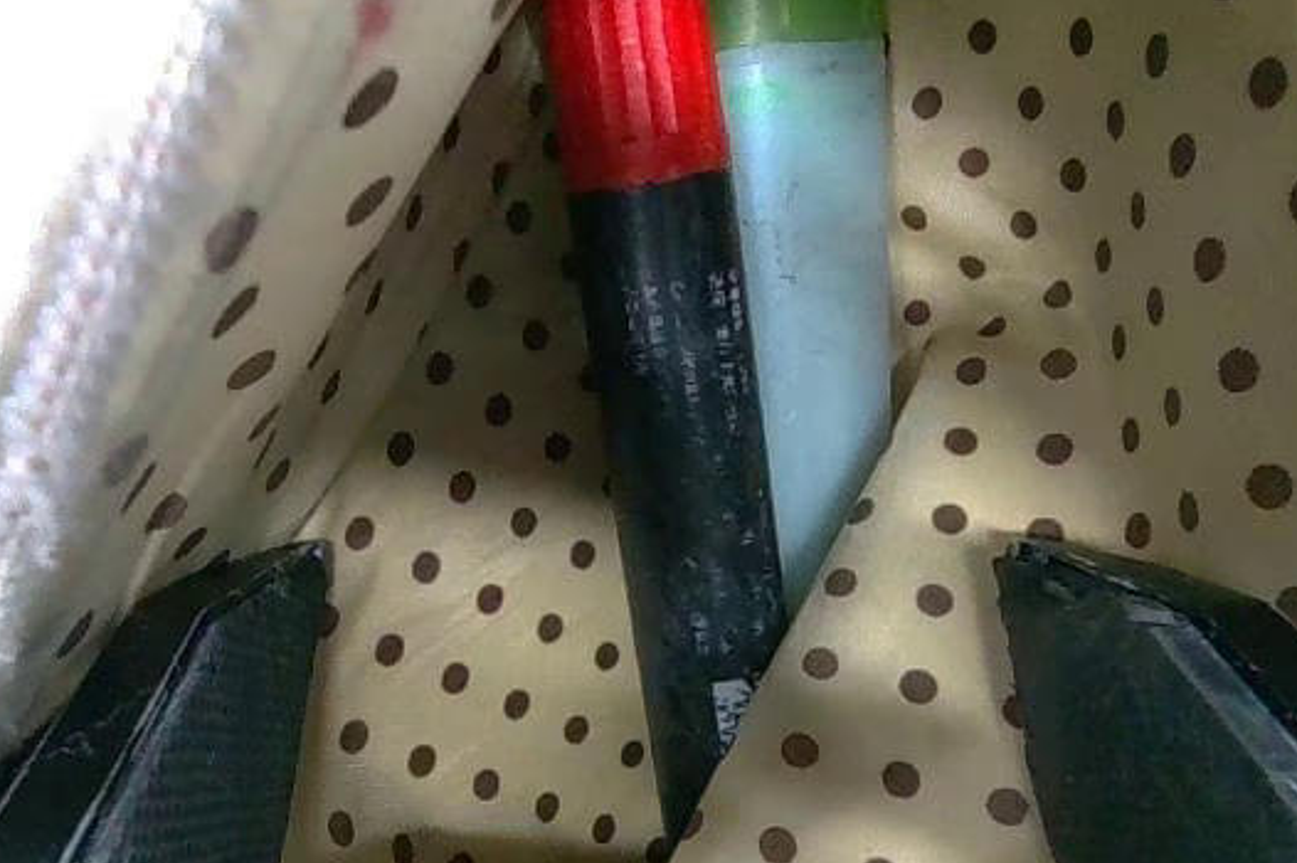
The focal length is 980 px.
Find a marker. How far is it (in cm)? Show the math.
Pixel: (644, 154)
Edges: (595, 372), (751, 350)
Apparent size = sqrt((751 - 595)^2 + (372 - 350)^2) = 158 px
Real size: about 1.6 cm
Depth = focal length * real size / apparent size = 980 * 1.6 / 158 = 9.9 cm
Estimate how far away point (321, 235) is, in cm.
6.7
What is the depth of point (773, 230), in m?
0.099
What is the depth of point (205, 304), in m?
0.061
